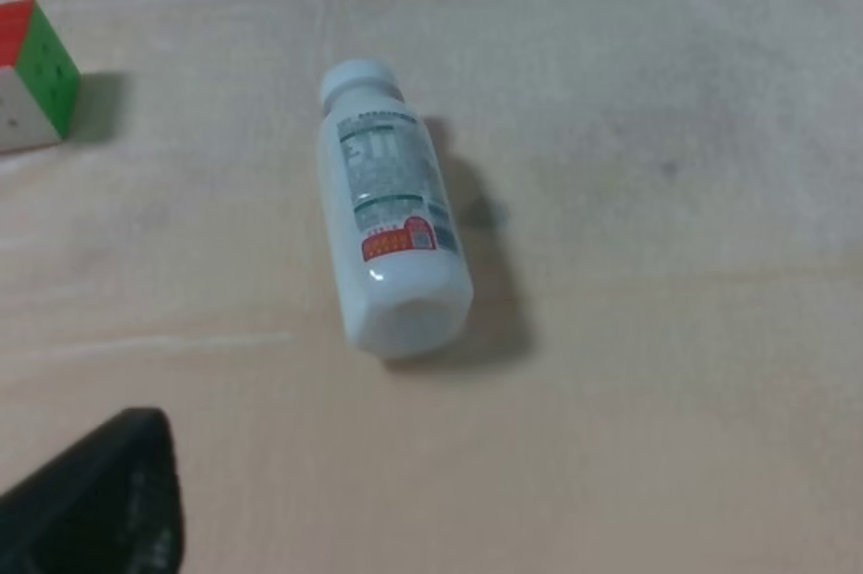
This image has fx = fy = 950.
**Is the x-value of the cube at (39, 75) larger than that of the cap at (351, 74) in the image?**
no

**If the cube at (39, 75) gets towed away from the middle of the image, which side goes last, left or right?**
right

